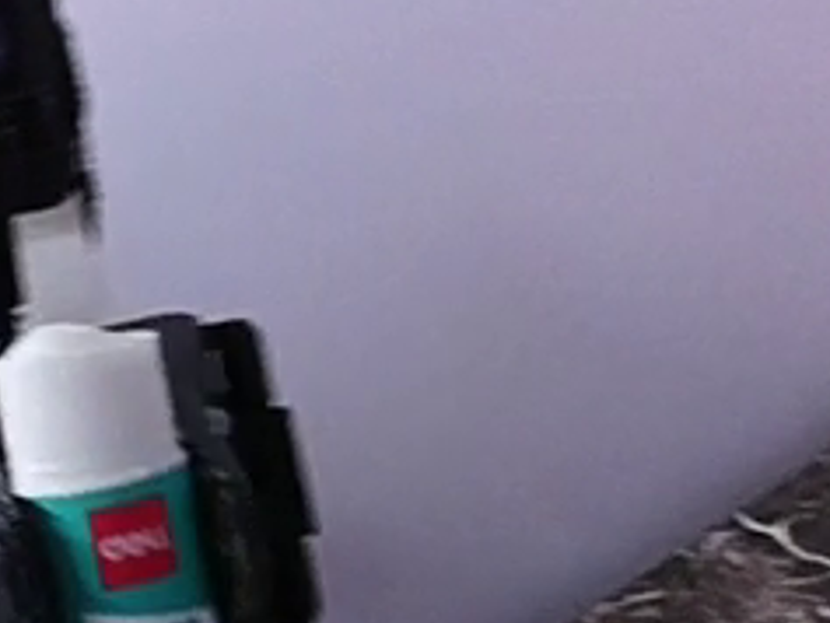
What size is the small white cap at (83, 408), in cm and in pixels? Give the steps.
True size: about 2.1 cm
Edge pixels: (68, 328), (100, 489)
Size in pixels = sqrt((100 - 68)^2 + (489 - 328)^2) = 164 px
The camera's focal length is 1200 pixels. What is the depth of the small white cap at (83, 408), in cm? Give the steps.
Depth = focal length * true size / size in pixels = 1200 * 2.1 / 164 = 15.4 cm
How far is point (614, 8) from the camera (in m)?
0.65
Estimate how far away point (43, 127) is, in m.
0.21
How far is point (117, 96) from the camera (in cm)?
61.8
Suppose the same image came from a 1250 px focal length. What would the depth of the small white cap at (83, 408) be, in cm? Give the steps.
Depth = focal length * true size / size in pixels = 1250 * 2.1 / 164 = 16.0 cm
